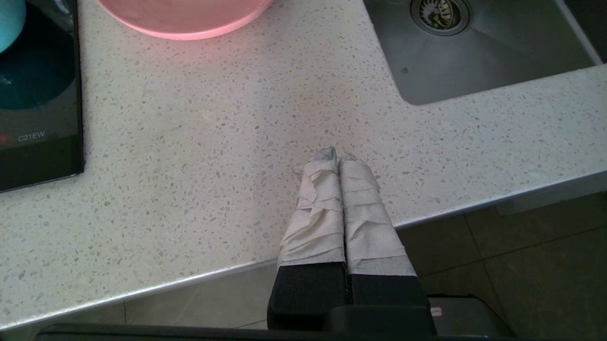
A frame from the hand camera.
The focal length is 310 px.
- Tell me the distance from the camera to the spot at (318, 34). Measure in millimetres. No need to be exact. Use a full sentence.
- The range from the camera to the spot at (318, 34) is 296 mm.
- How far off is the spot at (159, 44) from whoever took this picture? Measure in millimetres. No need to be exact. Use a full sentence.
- The distance between the lens and the spot at (159, 44) is 289 mm.
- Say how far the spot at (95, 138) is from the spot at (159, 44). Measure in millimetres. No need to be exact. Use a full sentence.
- distance from the spot at (95, 138) to the spot at (159, 44) is roughly 104 mm
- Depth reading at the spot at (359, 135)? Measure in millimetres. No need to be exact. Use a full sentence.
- In camera coordinates, the spot at (359, 135) has a depth of 267 mm.
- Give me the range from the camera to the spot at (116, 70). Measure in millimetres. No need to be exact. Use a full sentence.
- Looking through the camera, the spot at (116, 70) is about 279 mm away.
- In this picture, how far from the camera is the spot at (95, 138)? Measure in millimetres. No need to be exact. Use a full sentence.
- Relative to the camera, the spot at (95, 138) sits at a depth of 259 mm.
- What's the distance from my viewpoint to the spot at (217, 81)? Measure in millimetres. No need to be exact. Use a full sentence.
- The spot at (217, 81) lies at roughly 279 mm from the camera.
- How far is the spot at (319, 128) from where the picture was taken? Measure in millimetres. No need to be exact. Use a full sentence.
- Looking through the camera, the spot at (319, 128) is about 268 mm away.
